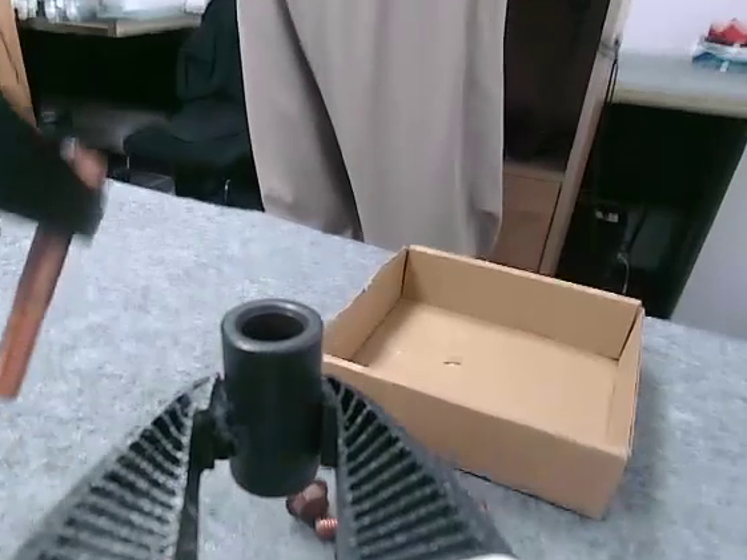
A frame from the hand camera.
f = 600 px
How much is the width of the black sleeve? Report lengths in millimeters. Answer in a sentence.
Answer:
Measured across, the black sleeve comes to 23 millimeters.
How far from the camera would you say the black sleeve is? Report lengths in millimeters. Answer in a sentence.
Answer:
The distance from the camera to the black sleeve is 114 millimeters.
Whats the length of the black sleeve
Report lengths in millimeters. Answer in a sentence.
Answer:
Measured end to end, the black sleeve is approximately 42 millimeters.
